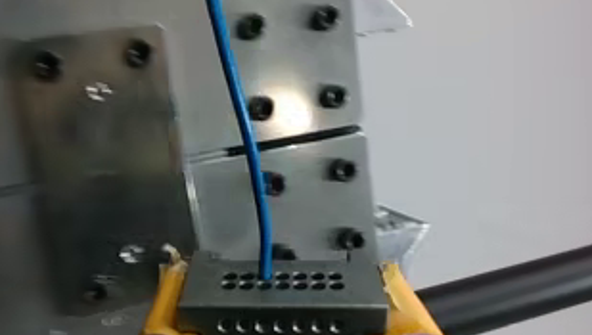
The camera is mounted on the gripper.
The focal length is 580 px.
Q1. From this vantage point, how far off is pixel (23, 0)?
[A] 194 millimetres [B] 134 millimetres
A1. A

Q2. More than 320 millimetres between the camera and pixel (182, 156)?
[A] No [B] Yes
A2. A

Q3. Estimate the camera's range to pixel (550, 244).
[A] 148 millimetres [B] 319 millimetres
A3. B

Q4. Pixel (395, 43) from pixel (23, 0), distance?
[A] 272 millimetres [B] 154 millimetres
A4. B

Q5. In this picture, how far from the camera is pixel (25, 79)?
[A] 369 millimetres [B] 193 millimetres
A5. B

